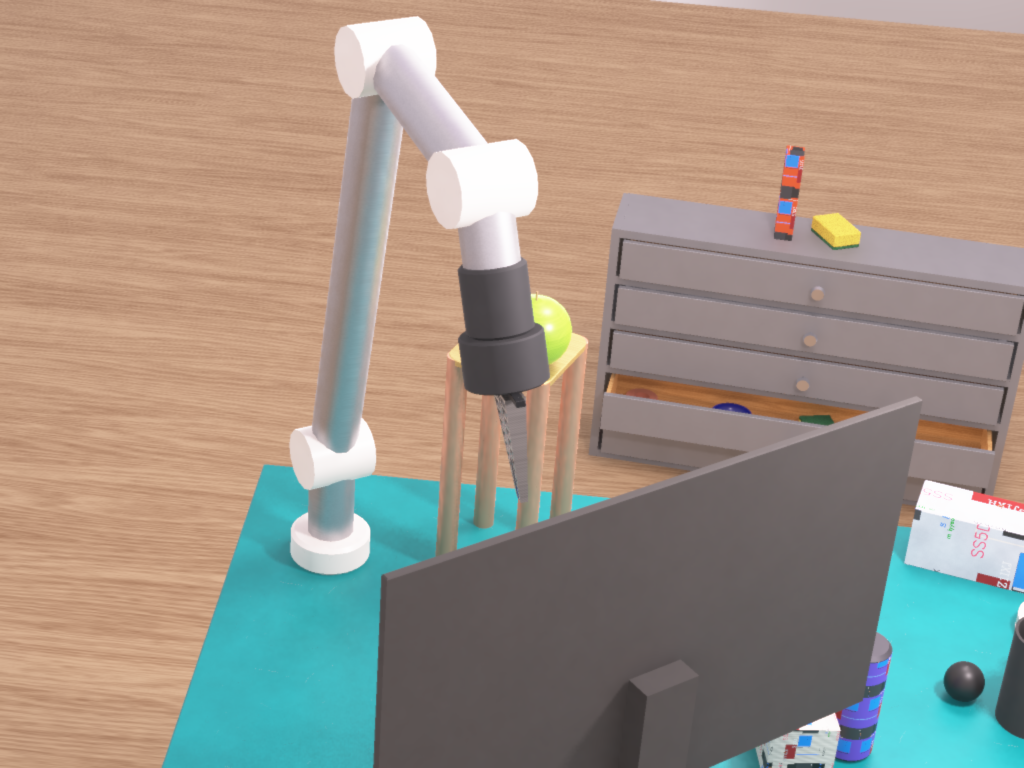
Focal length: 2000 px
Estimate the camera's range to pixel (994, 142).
18.8 feet

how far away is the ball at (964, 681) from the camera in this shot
6.9 feet

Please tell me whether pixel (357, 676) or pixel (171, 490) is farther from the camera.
Pixel (171, 490)

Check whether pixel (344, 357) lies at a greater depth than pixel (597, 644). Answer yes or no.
Yes

